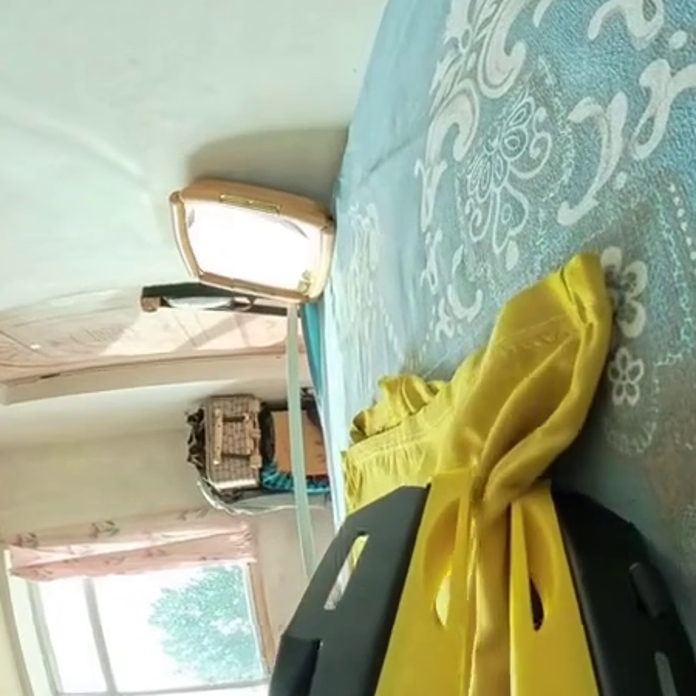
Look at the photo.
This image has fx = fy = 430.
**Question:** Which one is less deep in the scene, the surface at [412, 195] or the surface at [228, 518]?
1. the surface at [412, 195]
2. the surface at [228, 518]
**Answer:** 1

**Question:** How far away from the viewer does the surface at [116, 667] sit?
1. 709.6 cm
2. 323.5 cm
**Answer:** 2

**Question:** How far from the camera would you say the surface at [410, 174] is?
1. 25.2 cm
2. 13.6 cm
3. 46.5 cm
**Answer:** 3

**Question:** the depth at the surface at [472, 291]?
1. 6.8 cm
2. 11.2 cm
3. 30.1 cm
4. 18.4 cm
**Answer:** 3

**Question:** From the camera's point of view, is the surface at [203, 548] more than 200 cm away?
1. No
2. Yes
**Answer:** 2

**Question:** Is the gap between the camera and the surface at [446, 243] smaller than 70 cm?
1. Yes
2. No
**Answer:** 1

